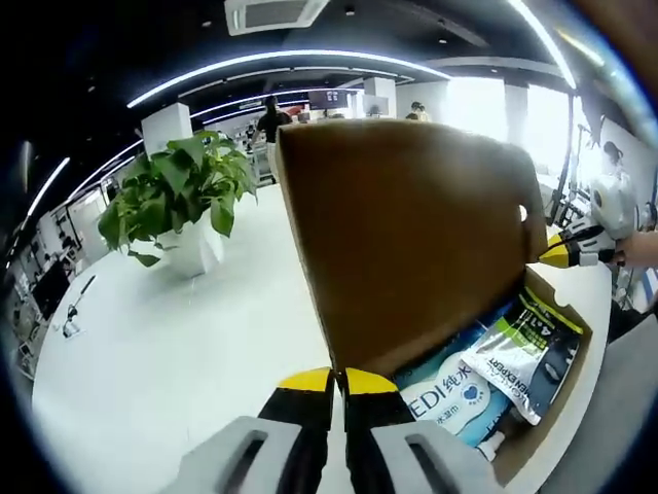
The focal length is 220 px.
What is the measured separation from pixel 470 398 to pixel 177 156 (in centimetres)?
49.7

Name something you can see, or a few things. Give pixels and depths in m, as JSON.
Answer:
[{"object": "blue pack", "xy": [451, 391], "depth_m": 0.166}]

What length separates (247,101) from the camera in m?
4.292

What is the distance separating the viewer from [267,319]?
30.9 centimetres

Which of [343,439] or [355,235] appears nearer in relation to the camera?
[355,235]

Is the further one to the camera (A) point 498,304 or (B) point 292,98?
(B) point 292,98

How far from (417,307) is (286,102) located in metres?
6.567

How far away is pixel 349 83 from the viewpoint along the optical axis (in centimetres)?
447.8

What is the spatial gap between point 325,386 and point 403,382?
0.451 ft

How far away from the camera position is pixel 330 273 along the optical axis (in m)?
0.119

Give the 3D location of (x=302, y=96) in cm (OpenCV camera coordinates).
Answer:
(-102.2, -480.2, 456.1)

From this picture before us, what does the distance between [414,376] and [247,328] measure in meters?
0.239

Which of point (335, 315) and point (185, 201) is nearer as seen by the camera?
point (335, 315)

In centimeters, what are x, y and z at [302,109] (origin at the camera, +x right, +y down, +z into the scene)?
(-101.8, -441.5, 477.0)

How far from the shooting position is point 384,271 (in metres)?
0.132

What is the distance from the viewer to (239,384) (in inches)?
8.85

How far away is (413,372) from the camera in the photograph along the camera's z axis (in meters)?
0.193

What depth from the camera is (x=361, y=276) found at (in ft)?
0.415
